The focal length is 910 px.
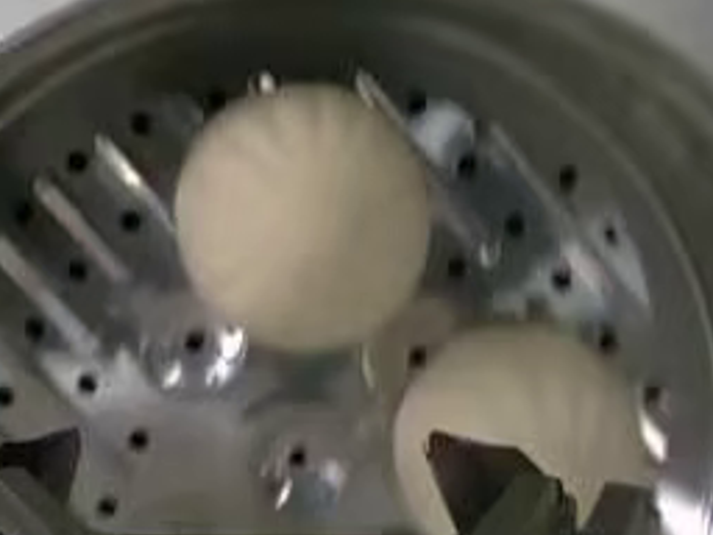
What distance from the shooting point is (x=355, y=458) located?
304 mm

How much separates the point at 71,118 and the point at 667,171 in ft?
0.600

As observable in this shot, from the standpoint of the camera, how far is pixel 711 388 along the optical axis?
31.8 cm

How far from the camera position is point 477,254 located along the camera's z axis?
0.303 m

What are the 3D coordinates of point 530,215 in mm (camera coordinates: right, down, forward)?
(54, -17, 305)

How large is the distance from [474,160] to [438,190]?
0.59 inches

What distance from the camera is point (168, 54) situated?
0.880ft

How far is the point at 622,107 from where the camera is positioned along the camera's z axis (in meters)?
0.276

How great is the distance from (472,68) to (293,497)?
149mm

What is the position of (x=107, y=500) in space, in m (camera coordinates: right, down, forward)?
(-0.083, 0.077, 0.297)

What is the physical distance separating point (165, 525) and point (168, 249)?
0.091 meters

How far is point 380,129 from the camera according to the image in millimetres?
260

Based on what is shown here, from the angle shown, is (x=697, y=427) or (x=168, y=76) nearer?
(x=168, y=76)

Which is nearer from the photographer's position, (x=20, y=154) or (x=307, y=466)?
(x=20, y=154)

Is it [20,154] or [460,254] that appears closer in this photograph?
[20,154]

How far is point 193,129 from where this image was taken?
278mm

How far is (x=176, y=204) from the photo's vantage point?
26.2cm

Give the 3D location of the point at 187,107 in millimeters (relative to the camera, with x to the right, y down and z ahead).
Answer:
(-53, -50, 277)

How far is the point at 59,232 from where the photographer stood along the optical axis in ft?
0.908

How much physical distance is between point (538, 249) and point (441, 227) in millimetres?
33

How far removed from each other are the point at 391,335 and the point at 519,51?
0.097 meters
